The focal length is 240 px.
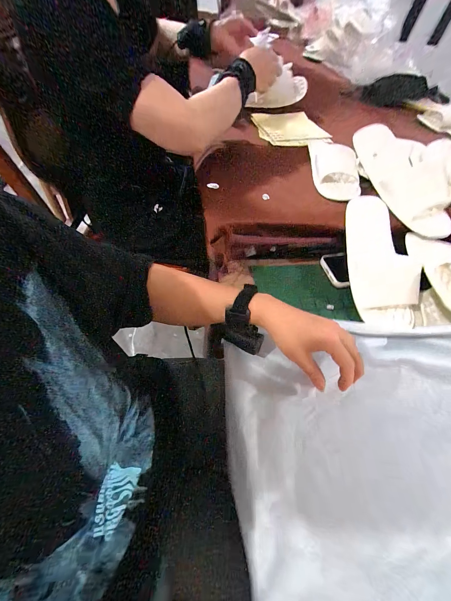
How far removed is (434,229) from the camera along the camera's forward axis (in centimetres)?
47.6

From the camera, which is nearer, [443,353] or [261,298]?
[261,298]

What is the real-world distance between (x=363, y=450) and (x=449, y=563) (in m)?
0.13

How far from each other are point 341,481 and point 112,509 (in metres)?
0.27

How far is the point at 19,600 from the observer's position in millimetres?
153

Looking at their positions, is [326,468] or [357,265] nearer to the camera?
[326,468]

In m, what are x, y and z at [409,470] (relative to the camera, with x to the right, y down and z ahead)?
(0.252, 0.234, 0.332)

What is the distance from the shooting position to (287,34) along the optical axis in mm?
1145

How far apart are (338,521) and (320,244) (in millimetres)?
428

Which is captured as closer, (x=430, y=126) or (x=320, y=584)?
(x=320, y=584)

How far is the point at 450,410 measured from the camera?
373 millimetres

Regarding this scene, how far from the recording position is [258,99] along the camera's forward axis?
25.32 inches

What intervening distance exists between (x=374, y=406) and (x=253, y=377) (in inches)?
7.43

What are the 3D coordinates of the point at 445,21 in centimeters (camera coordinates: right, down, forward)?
(138.8, -175.8, 152.4)

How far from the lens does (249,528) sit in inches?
11.35

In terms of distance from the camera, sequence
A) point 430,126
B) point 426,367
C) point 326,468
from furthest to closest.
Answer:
1. point 430,126
2. point 426,367
3. point 326,468

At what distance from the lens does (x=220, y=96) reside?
454mm

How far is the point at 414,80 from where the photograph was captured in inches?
33.12

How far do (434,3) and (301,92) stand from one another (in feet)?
5.64

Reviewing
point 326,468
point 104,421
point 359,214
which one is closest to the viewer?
point 104,421

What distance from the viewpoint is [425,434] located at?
35.8 cm

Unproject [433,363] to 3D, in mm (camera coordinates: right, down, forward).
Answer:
(348, 105, 405)

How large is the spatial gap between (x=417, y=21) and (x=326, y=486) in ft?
8.22
